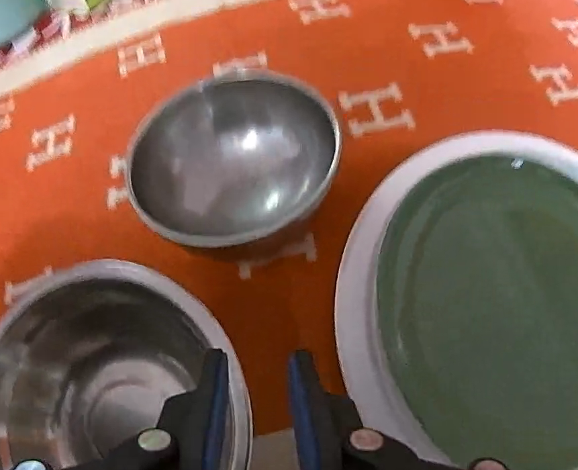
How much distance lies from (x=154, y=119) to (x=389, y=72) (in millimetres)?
179

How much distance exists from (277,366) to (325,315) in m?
0.04

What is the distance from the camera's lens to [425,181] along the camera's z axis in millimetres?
190

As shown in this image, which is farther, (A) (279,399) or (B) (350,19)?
(B) (350,19)

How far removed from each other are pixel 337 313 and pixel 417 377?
0.178 feet

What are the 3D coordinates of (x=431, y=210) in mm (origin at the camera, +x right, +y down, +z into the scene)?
(67, -12, 185)

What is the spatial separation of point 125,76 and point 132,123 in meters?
0.07

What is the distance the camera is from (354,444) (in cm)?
7.7

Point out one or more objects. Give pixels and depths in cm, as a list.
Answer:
- wide steel bowl (101,390): 19.3 cm
- white plate (356,329): 18.5 cm
- smaller steel bowl (231,160): 22.4 cm
- green plate (524,321): 17.0 cm

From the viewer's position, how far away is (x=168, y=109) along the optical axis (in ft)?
0.72

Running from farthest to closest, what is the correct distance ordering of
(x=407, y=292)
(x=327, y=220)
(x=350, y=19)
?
1. (x=350, y=19)
2. (x=327, y=220)
3. (x=407, y=292)

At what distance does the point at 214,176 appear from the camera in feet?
0.72

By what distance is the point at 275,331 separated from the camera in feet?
0.68

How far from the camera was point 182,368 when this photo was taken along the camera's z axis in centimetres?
19.1

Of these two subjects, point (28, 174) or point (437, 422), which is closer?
point (437, 422)

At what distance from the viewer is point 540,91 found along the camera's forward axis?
0.27 meters

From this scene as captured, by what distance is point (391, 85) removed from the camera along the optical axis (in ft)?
0.92

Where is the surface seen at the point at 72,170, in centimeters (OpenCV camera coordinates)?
(-16.4, -5.1, 28.0)
